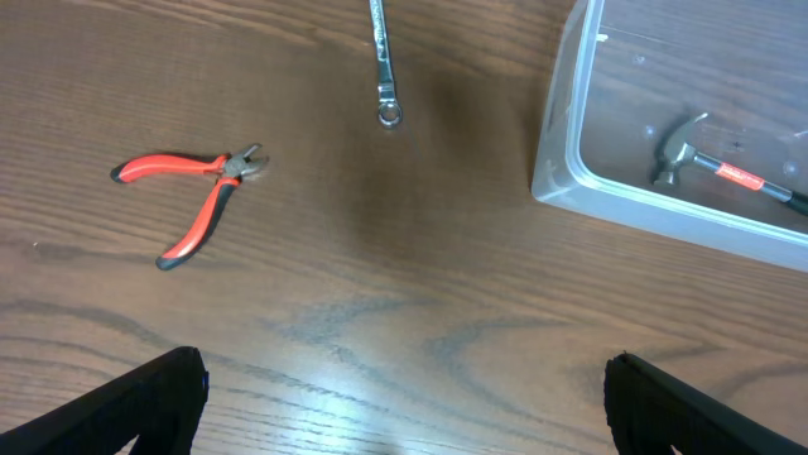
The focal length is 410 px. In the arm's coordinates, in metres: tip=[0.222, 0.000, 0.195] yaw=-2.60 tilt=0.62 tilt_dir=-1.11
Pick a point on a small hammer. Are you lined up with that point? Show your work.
Small hammer: at (679, 153)
Where the gripper would land if lowered straight down: (388, 321)
Offset right in the image ≈ 0.221 m
Offset up in the image ≈ 0.127 m
Image right, in the arm's axes = (cos(yaw), sin(yaw)) = (cos(-2.60), sin(-2.60)) = (-0.857, -0.516)
Image up, in the arm's axes = (-sin(yaw), cos(yaw)) = (0.516, -0.857)
Move = offset right × image right + offset up × image up = 0.221 × (-0.857, -0.516) + 0.127 × (0.516, -0.857) = (-0.124, -0.223) m
Target = tip + move = (0.222, 0.000) + (-0.124, -0.223) = (0.098, -0.223) m
Length of the move = √((-0.124)² + (-0.223)²) = 0.255 m
Lined up (within 0.02 m)? 0.255 ≥ 0.02, so no
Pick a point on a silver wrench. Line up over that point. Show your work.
Silver wrench: at (388, 103)
Where the gripper would land if lowered straight down: (388, 321)
Offset right in the image ≈ -0.003 m
Offset up in the image ≈ 0.165 m
Image right, in the arm's axes = (cos(yaw), sin(yaw)) = (cos(-2.60), sin(-2.60)) = (-0.857, -0.516)
Image up, in the arm's axes = (-sin(yaw), cos(yaw)) = (0.516, -0.857)
Move = offset right × image right + offset up × image up = -0.003 × (-0.857, -0.516) + 0.165 × (0.516, -0.857) = (0.088, -0.140) m
Target = tip + move = (0.222, 0.000) + (0.088, -0.140) = (0.310, -0.140) m
Length of the move = √(0.088² + (-0.140)²) = 0.165 m
Already lined up (within 0.02 m)? 0.165 ≥ 0.02, so no
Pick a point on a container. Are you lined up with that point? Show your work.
Container: at (665, 61)
Where the gripper would land if lowered straight down: (388, 321)
Offset right in the image ≈ 0.226 m
Offset up in the image ≈ 0.211 m
Image right, in the arm's axes = (cos(yaw), sin(yaw)) = (cos(-2.60), sin(-2.60)) = (-0.857, -0.516)
Image up, in the arm's axes = (-sin(yaw), cos(yaw)) = (0.516, -0.857)
Move = offset right × image right + offset up × image up = 0.226 × (-0.857, -0.516) + 0.211 × (0.516, -0.857) = (-0.085, -0.297) m
Target = tip + move = (0.222, 0.000) + (-0.085, -0.297) = (0.137, -0.297) m
Length of the move = √((-0.085)² + (-0.297)²) = 0.309 m
Lined up (within 0.02 m)? 0.309 ≥ 0.02, so no
